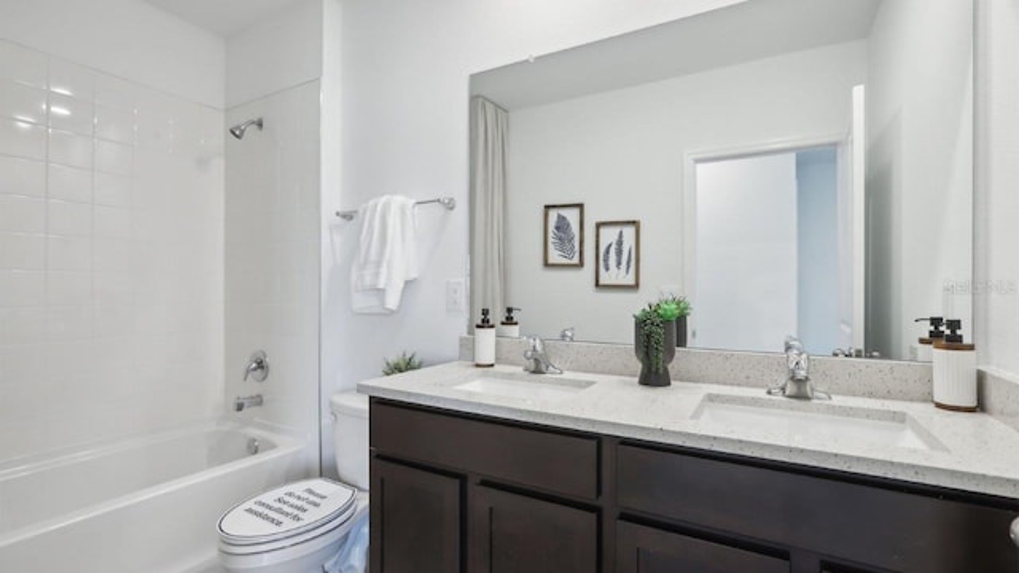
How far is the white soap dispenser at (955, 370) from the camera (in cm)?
100.1
